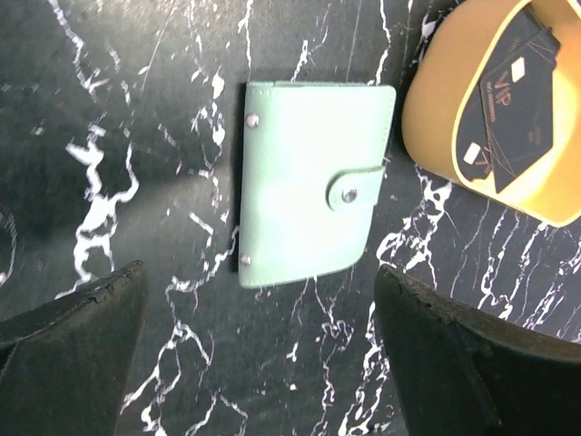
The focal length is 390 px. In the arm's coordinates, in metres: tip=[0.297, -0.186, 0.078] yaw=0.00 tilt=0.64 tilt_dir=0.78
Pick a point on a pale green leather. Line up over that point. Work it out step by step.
Pale green leather: pixel (314, 144)
Where the gripper would land: (206, 212)
Offset right in the image: about 0.051 m
Offset up in the image: about 0.032 m
Image right, in the arm's axes = (cos(yaw), sin(yaw)) = (cos(0.00), sin(0.00)) = (1.000, 0.000)
Image up, in the arm's axes = (-sin(yaw), cos(yaw)) = (0.000, 1.000)
Move = offset right * image right + offset up * image up = 0.051 * (1.000, 0.000) + 0.032 * (0.000, 1.000) = (0.051, 0.032) m
Target = tip + move = (0.297, -0.186) + (0.051, 0.032) = (0.348, -0.154) m
Length of the move = sqrt(0.051^2 + 0.032^2) = 0.060 m
Lined up already (within 0.02 m)? 0.060 >= 0.02, so no
